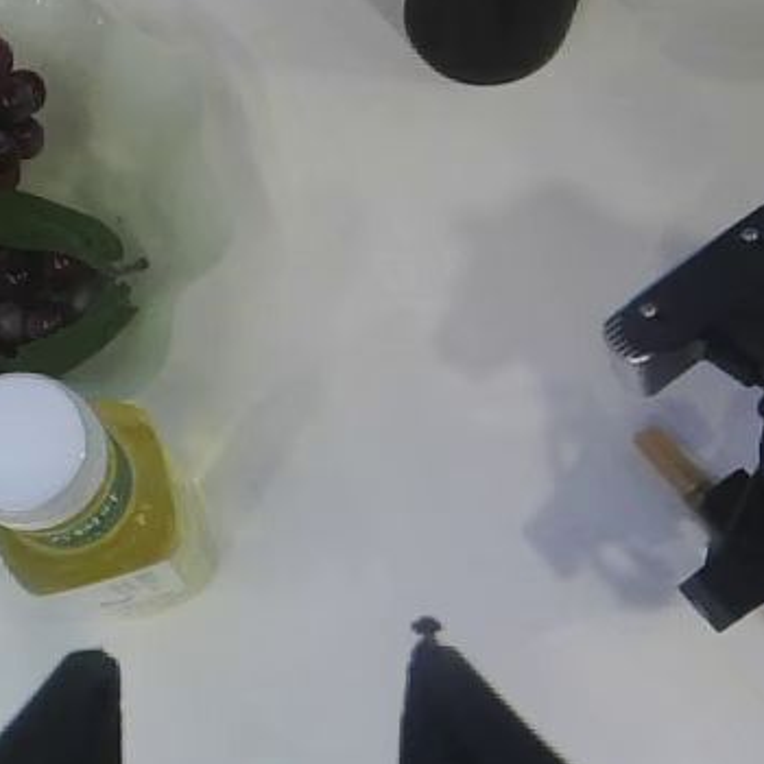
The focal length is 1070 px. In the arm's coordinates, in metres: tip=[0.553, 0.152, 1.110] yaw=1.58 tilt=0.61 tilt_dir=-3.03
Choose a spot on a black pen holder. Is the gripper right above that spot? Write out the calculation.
Black pen holder: pixel (485, 9)
Where the gripper would land: (305, 707)
Gap right in the image ≈ 0.081 m
Gap up in the image ≈ 0.295 m
Image right, in the arm's axes = (cos(yaw), sin(yaw)) = (cos(1.58), sin(1.58)) = (-0.009, 1.000)
Image up, in the arm's axes = (-sin(yaw), cos(yaw)) = (-1.000, -0.009)
Move = gap right × image right + gap up × image up = 0.081 × (-0.009, 1.000) + 0.295 × (-1.000, -0.009) = (-0.296, 0.078) m
Goal = tip + move = (0.553, 0.152) + (-0.296, 0.078) = (0.257, 0.230) m
Distance to move = √((-0.296)² + 0.078²) = 0.306 m
Lined up (within 0.02 m)? 0.306 ≥ 0.02, so no
